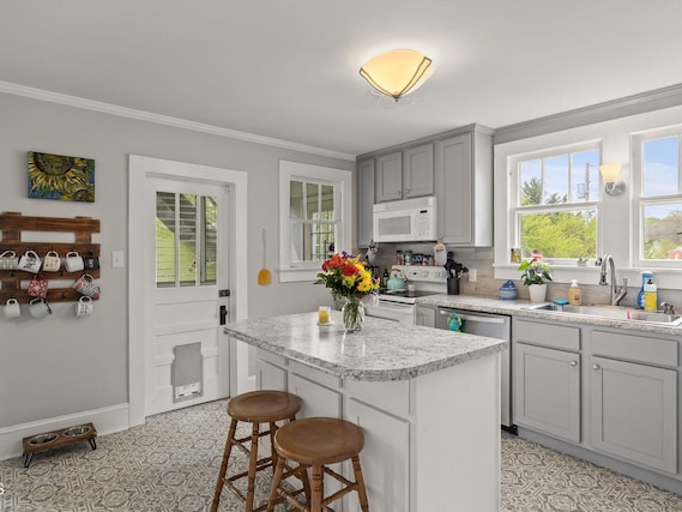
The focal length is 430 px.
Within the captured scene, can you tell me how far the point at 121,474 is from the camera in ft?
8.42

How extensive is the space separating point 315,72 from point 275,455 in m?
2.20

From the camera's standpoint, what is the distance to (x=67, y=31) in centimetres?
213

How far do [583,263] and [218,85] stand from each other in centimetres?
300

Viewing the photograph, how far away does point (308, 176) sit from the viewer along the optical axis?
175 inches

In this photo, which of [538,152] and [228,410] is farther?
[538,152]

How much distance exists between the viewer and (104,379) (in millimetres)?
3126

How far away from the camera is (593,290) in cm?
342

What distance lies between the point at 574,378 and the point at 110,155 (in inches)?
141

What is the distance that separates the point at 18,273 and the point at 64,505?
1445mm

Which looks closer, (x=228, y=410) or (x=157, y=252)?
(x=228, y=410)

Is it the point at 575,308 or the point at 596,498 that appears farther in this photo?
the point at 575,308

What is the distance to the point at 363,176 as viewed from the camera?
482 centimetres

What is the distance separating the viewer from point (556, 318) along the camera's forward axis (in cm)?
294

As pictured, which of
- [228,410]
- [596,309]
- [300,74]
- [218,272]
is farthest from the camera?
[218,272]

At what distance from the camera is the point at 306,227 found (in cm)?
451

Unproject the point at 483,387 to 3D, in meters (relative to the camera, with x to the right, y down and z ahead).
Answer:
(0.64, 0.59, 1.98)

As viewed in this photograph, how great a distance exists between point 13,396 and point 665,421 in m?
3.97

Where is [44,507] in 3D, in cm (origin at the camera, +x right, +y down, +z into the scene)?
(-155, 132, 222)

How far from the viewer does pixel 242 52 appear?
7.74 feet

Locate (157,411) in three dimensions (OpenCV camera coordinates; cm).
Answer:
(-151, 128, 351)

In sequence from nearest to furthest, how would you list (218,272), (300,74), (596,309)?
(300,74), (596,309), (218,272)

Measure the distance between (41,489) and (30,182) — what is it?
188 cm
